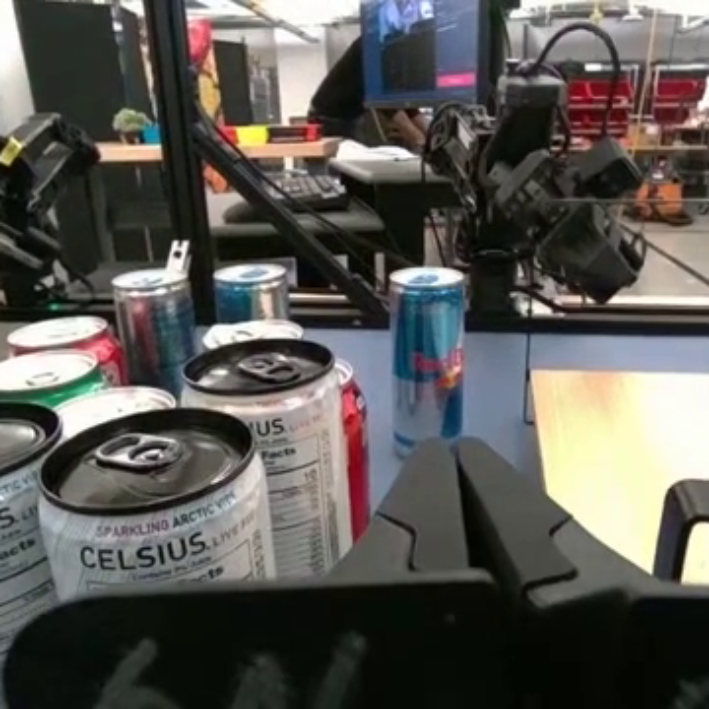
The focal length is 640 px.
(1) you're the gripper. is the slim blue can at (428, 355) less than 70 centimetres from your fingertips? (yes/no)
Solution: Yes
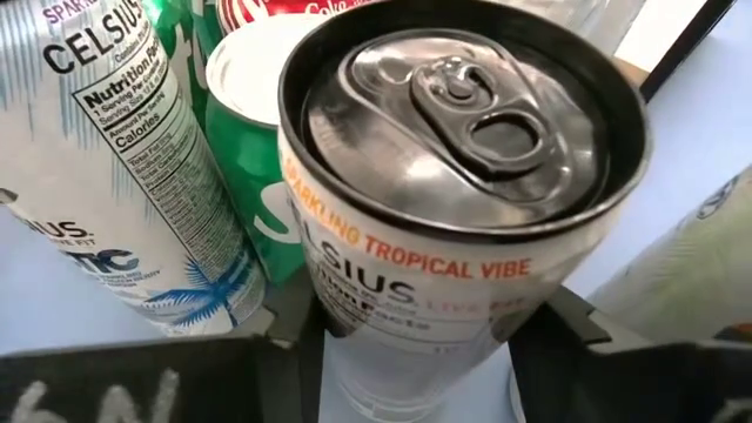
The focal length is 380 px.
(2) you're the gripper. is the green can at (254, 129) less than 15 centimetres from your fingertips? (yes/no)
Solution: Yes
